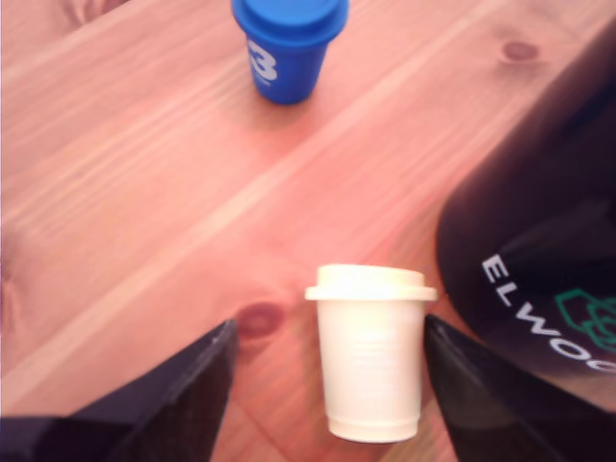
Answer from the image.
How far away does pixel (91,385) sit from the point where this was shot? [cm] Estimated at 12.8 centimetres.
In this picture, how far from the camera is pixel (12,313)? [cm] Estimated at 13.3 centimetres.
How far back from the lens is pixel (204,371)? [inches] 3.9 inches.
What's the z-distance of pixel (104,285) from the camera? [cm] Maybe 13.8 centimetres.
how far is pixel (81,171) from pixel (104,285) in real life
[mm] roughly 42 millimetres
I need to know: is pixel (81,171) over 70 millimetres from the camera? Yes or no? yes
